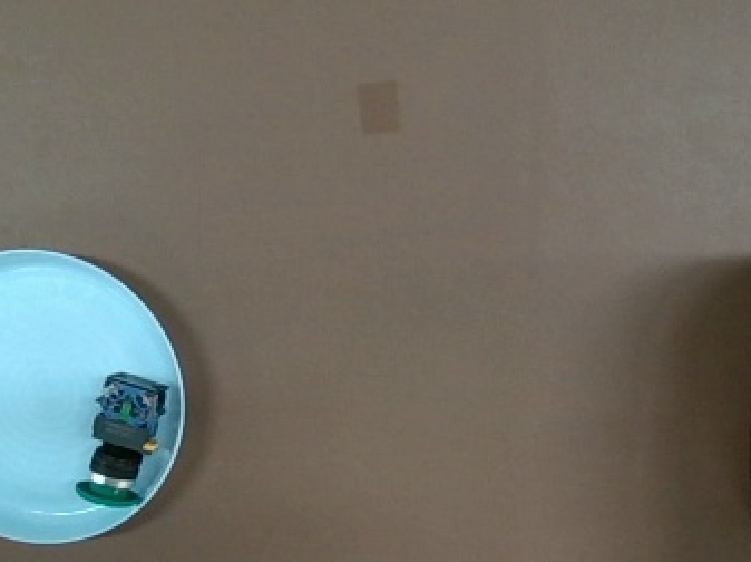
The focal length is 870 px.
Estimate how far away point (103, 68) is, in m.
0.52
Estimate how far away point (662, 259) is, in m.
0.53
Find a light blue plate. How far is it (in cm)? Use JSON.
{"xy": [7, 349], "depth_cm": 54.6}
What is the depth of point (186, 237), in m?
0.54
